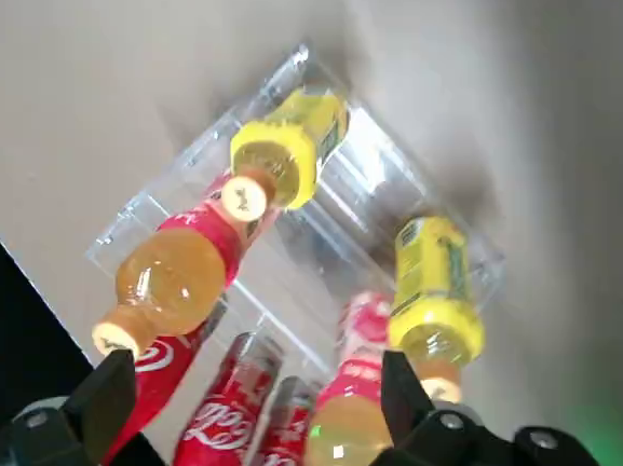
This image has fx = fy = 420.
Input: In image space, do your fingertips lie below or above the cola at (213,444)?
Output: above
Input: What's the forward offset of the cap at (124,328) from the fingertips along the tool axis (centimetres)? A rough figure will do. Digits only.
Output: 6
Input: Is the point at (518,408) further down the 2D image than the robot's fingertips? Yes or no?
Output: yes
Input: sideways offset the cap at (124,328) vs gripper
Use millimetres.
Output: left 77
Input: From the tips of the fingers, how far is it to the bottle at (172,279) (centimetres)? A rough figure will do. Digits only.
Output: 12
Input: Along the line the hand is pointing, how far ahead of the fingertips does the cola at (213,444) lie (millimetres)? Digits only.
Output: 124
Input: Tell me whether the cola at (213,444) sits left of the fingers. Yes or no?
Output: yes
